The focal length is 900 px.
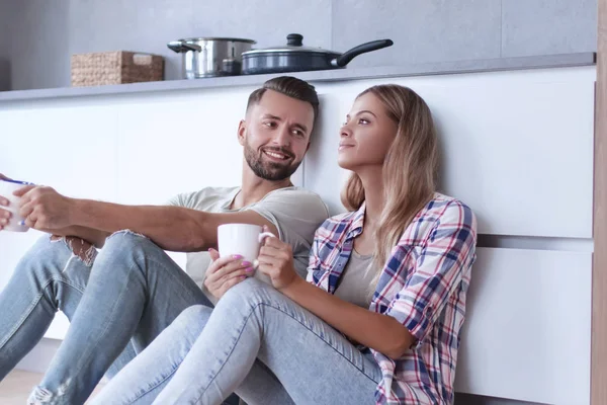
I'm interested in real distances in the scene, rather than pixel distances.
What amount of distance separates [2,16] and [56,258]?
2249 millimetres

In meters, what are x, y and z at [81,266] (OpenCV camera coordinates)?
(-0.48, 0.14, 1.94)

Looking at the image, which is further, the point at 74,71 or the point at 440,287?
the point at 74,71

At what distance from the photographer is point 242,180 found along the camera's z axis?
2.18 meters

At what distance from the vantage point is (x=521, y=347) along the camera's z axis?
175 cm

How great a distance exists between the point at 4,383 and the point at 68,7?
1742 millimetres

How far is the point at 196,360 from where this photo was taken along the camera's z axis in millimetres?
1504

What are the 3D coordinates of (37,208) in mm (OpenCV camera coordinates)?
(-518, 11, 1749)

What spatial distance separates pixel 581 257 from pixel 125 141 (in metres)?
1.30

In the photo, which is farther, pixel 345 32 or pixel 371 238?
pixel 345 32

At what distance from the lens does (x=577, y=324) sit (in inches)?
67.0

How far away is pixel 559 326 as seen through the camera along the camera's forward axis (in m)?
1.72

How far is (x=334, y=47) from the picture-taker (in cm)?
314

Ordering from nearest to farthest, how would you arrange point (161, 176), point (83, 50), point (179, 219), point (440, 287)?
point (440, 287), point (179, 219), point (161, 176), point (83, 50)

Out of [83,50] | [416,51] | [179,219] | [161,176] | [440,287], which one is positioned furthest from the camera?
[83,50]

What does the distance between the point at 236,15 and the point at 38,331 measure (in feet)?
5.70

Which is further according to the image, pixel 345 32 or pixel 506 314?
pixel 345 32

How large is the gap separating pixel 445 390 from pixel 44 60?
106 inches

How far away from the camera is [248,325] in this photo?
1520mm

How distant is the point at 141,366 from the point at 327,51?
3.26ft

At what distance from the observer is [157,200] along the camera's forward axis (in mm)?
2393

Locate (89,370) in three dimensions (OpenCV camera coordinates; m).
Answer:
(-0.40, 0.32, 1.70)

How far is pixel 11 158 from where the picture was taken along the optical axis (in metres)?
2.73
